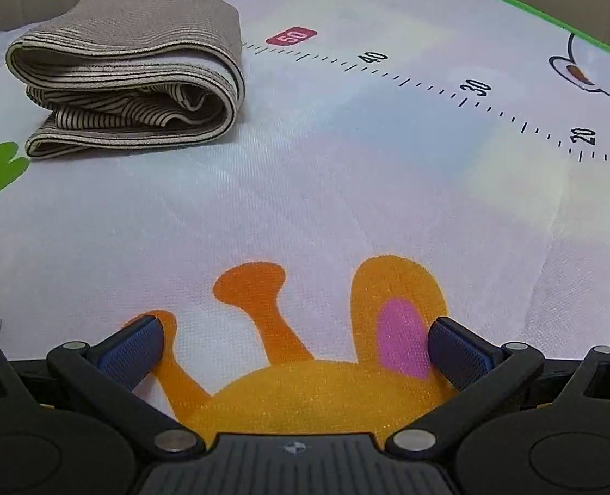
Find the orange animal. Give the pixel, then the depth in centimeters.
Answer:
(317, 399), 12.7 centimeters

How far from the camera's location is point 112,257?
6.64 inches

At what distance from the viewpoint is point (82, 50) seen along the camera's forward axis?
0.580ft

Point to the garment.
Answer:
(132,74)

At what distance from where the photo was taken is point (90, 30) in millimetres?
187

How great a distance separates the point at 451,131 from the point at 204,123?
6.04 inches

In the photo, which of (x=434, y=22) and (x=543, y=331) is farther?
(x=434, y=22)

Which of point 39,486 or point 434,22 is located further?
point 434,22

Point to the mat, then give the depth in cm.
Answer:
(344, 183), 20.2 cm

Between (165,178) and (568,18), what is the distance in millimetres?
551

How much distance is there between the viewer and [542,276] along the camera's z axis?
15.8cm

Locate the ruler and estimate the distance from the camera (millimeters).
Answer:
(480,90), 287 millimeters

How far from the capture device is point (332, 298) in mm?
155

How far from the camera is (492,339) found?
139 millimetres

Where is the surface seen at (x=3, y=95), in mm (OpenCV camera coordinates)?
(-305, -146, 303)

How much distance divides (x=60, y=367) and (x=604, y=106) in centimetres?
42.4

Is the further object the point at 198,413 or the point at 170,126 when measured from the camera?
the point at 170,126

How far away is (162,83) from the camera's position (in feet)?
0.612

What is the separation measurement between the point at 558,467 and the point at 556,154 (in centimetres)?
24.1

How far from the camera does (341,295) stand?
15.6 cm

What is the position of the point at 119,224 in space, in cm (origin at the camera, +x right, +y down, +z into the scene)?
(-9.0, -1.0, 18.2)
